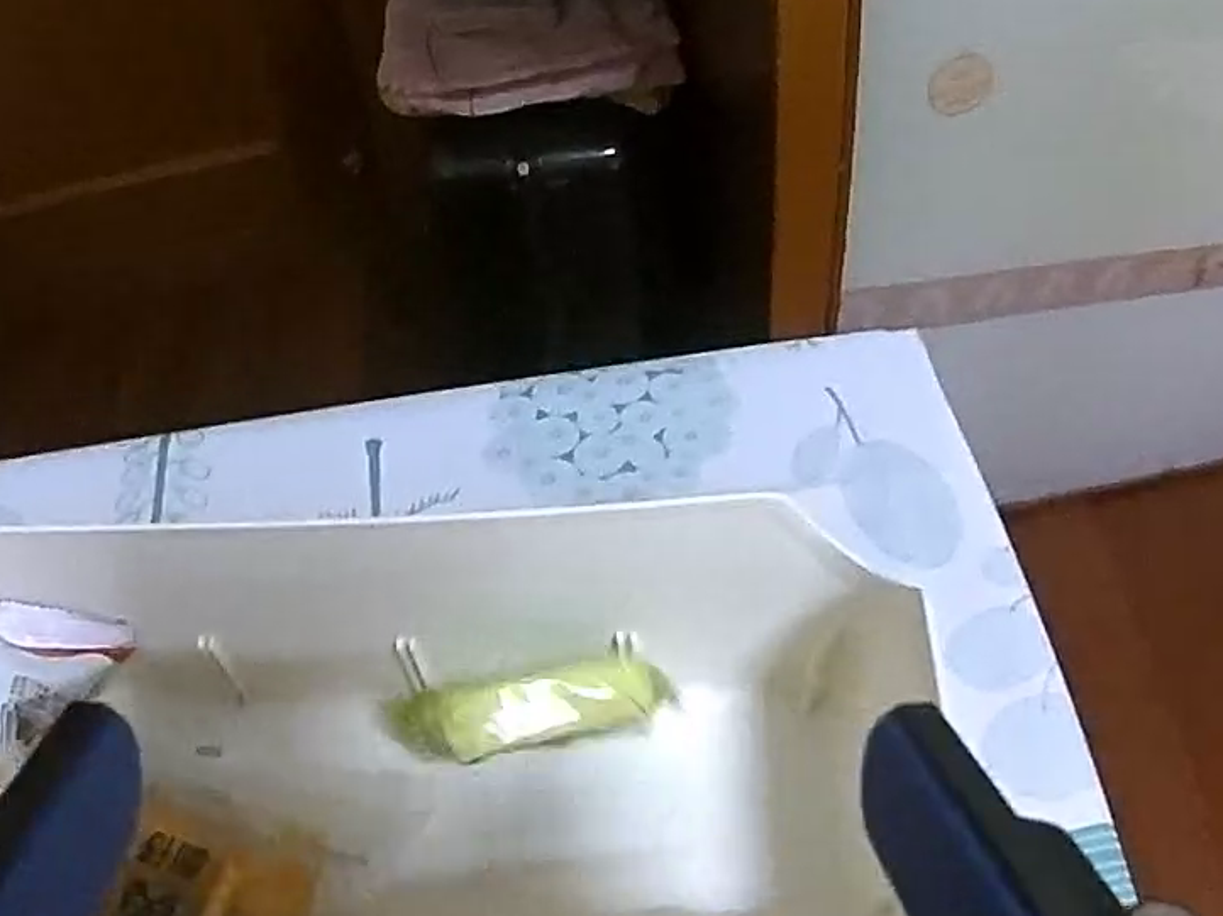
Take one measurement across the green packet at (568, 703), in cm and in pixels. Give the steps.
Real size ≈ 7.7 cm
Edge pixels: (399, 734), (671, 685)
Size in the image = √((671 − 399)² + (734 − 685)²) = 276 px
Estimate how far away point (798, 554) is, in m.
0.237
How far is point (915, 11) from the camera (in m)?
0.608
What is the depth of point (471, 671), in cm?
28.3
